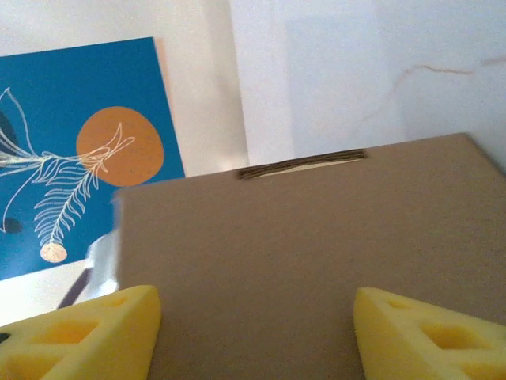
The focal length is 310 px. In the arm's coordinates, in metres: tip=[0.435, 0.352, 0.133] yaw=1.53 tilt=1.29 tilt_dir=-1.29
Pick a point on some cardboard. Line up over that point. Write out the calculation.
Cardboard: pixel (257, 263)
Going straight down, the gripper lands at: (420, 253)
Gap right in the image ≈ -0.017 m
Gap up in the image ≈ -0.007 m
Image right, in the arm's axes = (cos(yaw), sin(yaw)) = (cos(1.53), sin(1.53)) = (0.041, 0.999)
Image up, in the arm's axes = (-sin(yaw), cos(yaw)) = (-0.999, 0.041)
Move = gap right × image right + gap up × image up = -0.017 × (0.041, 0.999) + (-0.007) × (-0.999, 0.041) = (0.006, -0.017) m
Goal = tip + move = (0.435, 0.352) + (0.006, -0.017) = (0.441, 0.335) m
Distance to move = √(0.006² + (-0.017)²) = 0.018 m
Lined up to begin with (within 0.02 m)? 0.018 < 0.02, so yes
